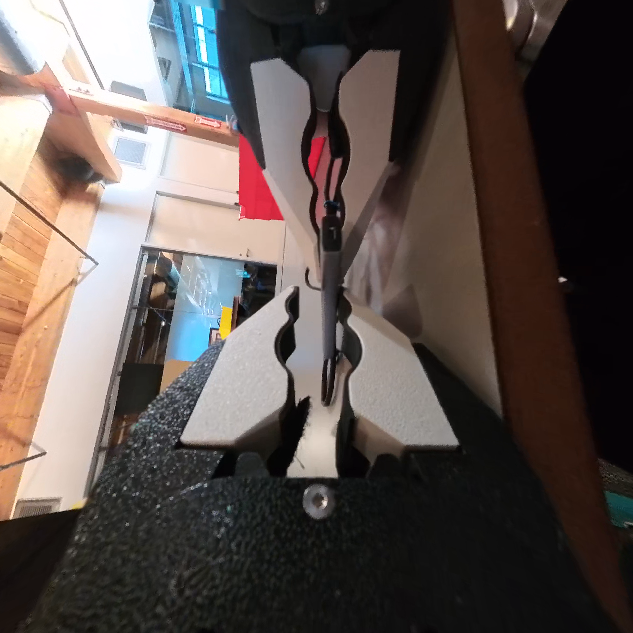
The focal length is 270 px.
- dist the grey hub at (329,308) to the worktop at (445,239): 6.0 centimeters
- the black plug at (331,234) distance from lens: 11.1 centimeters
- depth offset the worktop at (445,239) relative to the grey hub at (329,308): -3.4 centimeters
